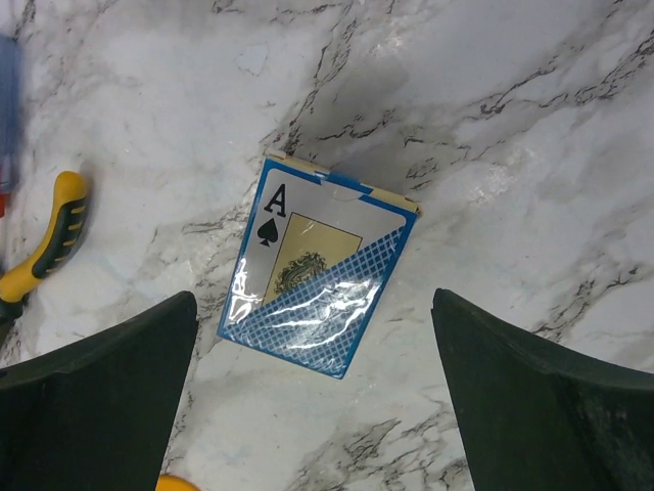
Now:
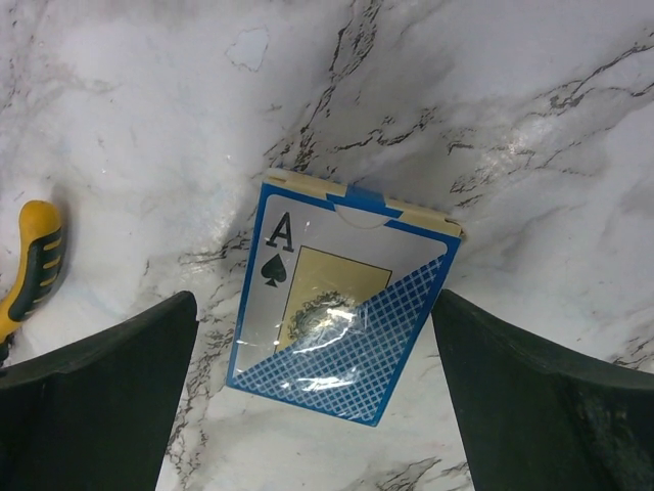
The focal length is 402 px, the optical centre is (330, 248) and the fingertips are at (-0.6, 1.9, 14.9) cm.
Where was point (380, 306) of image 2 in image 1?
[351, 267]
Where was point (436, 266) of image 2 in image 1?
[397, 236]
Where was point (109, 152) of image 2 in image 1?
[133, 135]
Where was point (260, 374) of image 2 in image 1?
[247, 326]
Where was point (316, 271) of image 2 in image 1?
[302, 234]
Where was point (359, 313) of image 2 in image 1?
[333, 272]
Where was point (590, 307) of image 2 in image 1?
[519, 278]
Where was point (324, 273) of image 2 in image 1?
[308, 237]
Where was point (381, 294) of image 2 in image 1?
[353, 256]
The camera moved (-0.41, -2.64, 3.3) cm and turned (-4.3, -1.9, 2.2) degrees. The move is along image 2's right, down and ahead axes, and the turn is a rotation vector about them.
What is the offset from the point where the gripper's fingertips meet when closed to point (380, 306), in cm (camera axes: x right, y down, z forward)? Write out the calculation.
Match in image 1: (351, 267)
Lens distortion: small
Corrected for the turn = (351, 267) rotated by (4.3, 1.9, -2.2) degrees = (365, 236)
Shift in y = 236 − 306 = -70 px
Pixels from centre = 236 − 248 = -12 px
Depth = (focal length × move down − pixels from centre × move ahead) ÷ shift = (402 × (-2.64) − (-12) × 3.3) ÷ (-70) = (-1061.28 − (-39.6)) ÷ (-70) = -1021.68 ÷ (-70) = 14.6 cm
Right of the camera = (x − centre x) × depth ÷ focal length = (380 − 330) × 14.6 ÷ 402 = 1.8 cm
Down from the camera = (y − centre y) × depth ÷ focal length = (306 − 248) × 14.6 ÷ 402 = 2.1 cm
Offset = (right, down, depth) − fingertips = (1.8, 2.1, 14.6) − (-0.6, 1.9, 14.9) = (2.4, 0.2, -0.3) cm
If I closed now, would that point be between the fingertips? maybe
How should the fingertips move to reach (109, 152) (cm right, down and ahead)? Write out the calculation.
Match in image 1: (133, 135)
Lens distortion: small
Corrected for the turn = (133, 135) rotated by (4.3, 1.9, -2.2) degrees = (140, 111)
Shift in y = 111 − 152 = -41 px
Pixels from centre = 111 − 248 = -137 px
Depth = (focal length × move down − pixels from centre × move ahead) ÷ shift = (402 × (-2.64) − (-137) × 3.3) ÷ (-41) = (-1061.28 − (-452.1)) ÷ (-41) = -609.18 ÷ (-41) = 14.9 cm
Right of the camera = (x − centre x) × depth ÷ focal length = (109 − 330) × 14.9 ÷ 402 = -8.2 cm
Down from the camera = (y − centre y) × depth ÷ focal length = (152 − 248) × 14.9 ÷ 402 = -3.6 cm
Offset = (right, down, depth) − fingertips = (-8.2, -3.6, 14.9) − (-0.6, 1.9, 14.9) = (-7.6, -5.5, 0.0) cm
If I closed now, would that point be between the fingertips? no
